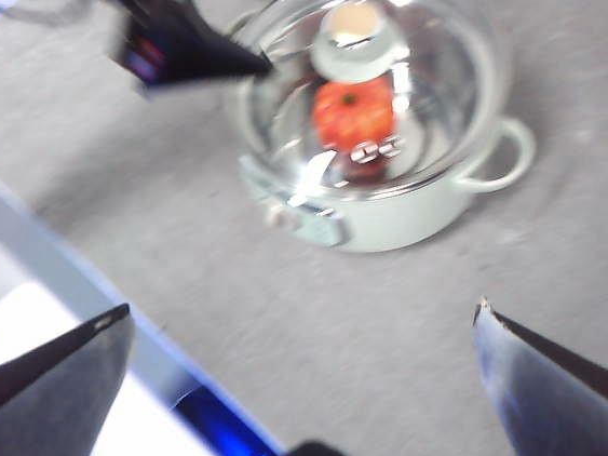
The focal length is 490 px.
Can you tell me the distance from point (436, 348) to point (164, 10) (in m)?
0.36

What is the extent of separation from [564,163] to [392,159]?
177 mm

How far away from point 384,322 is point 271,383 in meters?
0.12

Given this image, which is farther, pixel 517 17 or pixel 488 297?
pixel 517 17

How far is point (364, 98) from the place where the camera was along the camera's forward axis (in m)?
0.45

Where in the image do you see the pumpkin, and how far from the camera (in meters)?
(354, 112), 0.443 meters

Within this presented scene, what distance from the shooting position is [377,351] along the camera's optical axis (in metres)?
0.46

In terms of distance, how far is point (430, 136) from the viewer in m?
0.52

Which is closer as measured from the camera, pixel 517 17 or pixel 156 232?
pixel 156 232

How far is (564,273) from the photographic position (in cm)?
46.3

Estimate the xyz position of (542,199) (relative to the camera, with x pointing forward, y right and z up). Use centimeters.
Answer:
(49.5, 24.2, 2.9)

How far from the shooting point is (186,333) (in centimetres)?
49.8

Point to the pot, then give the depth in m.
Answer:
(405, 218), 0.414 m

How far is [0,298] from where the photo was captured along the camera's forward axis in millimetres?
542

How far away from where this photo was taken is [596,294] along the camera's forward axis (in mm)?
451

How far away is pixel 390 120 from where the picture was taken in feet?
1.47

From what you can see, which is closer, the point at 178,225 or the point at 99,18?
the point at 178,225

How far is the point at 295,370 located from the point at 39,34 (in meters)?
0.61

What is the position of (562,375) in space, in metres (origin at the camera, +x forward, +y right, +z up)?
(0.095, 0.050, -0.029)
